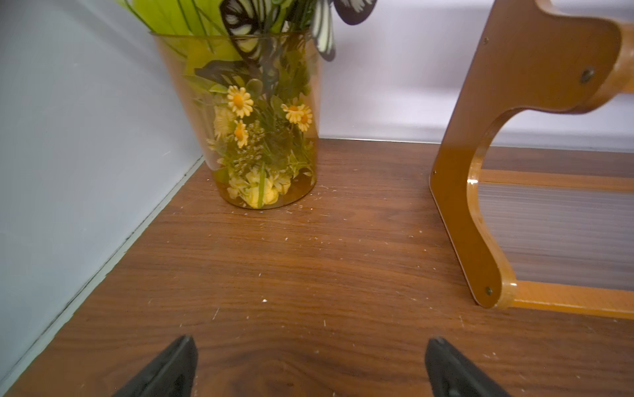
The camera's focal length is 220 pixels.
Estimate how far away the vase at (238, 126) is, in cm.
21.7
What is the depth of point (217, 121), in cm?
22.3
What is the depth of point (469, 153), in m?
0.220
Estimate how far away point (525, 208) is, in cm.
27.8
